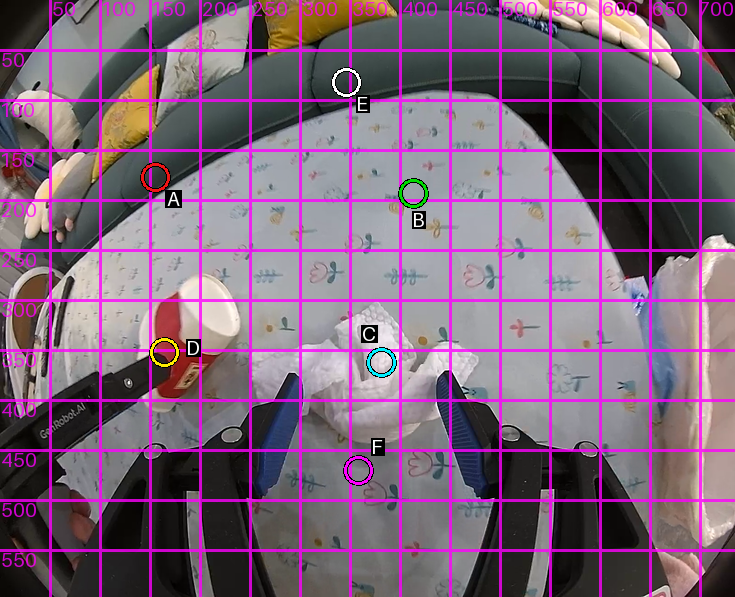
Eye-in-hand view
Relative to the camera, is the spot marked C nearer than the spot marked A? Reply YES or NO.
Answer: YES.
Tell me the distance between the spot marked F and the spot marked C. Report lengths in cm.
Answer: ~6.3 cm.
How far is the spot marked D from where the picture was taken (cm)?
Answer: ~14.7 cm.
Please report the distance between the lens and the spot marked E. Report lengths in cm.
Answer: ~47.5 cm.
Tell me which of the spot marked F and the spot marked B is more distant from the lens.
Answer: The spot marked B.
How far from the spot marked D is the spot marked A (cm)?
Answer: ~77.3 cm.
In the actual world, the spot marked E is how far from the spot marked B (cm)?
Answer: ~50.7 cm.
